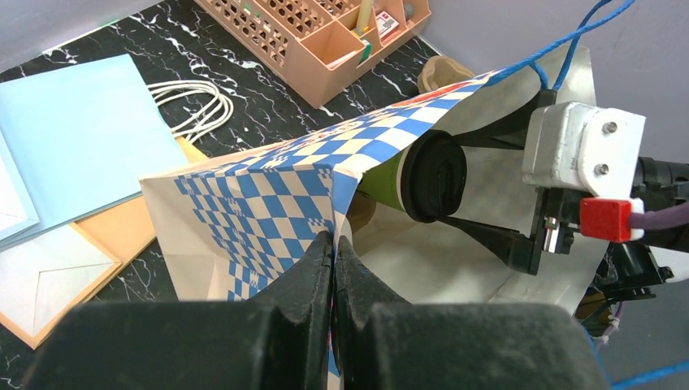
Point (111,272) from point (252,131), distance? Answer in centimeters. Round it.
About 25 centimeters.
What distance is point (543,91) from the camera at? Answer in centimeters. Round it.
It's about 22 centimeters away.
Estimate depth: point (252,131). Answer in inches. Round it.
Around 20 inches.
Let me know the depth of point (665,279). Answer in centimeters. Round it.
Close to 41 centimeters.
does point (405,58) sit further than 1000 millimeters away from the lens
No
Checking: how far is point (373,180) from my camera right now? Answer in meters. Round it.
0.35 meters, roughly.
